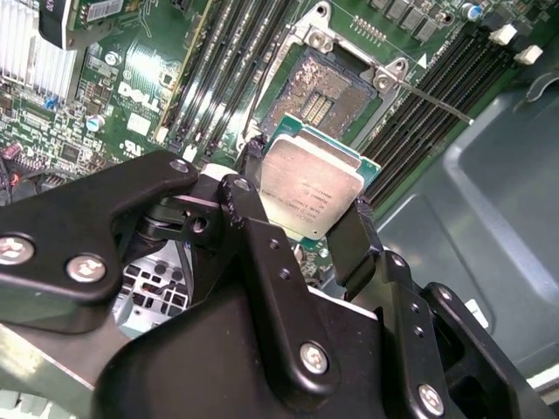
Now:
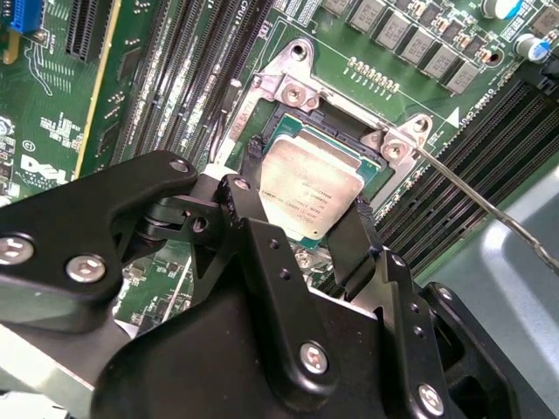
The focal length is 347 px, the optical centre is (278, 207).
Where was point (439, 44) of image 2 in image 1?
[412, 8]
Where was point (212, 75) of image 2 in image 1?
[263, 25]
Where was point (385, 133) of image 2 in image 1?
[376, 69]
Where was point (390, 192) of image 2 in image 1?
[379, 117]
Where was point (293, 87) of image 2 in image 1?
[316, 34]
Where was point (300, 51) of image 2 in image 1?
[322, 11]
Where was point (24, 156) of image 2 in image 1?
[122, 83]
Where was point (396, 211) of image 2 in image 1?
[383, 132]
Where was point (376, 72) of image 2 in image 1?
[371, 26]
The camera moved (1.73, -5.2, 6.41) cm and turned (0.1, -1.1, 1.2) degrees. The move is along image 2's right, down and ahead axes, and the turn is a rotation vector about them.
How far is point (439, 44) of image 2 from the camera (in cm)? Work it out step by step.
Match in image 1: (412, 8)
Lens distortion: small
Corrected for the turn = (412, 8) rotated by (-0.1, 1.1, -1.2) degrees = (415, 4)
Parallax in y = 4 − 44 = -40 px
Pixels from centre = 4 − 207 = -203 px
Depth = (focal length × move down − pixels from centre × move ahead) ÷ parallax = (347 × (-5.2) − (-203) × 6.41) ÷ (-40) = (-1804.4 − (-1301.23)) ÷ (-40) = -503.17 ÷ (-40) = 12.6 cm
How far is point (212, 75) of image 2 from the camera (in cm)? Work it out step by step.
Match in image 1: (263, 25)
Lens distortion: small
Corrected for the turn = (263, 25) rotated by (-0.1, 1.1, -1.2) degrees = (266, 26)
Parallax in x = 266 − 212 = 54 px
Pixels from centre = 266 − 278 = -12 px
Depth = (focal length × move right − pixels from centre × move ahead) ÷ parallax = (347 × 1.73 − (-12) × 6.41) ÷ 54 = (600.31 − (-76.92)) ÷ 54 = 677.23 ÷ 54 = 12.5 cm
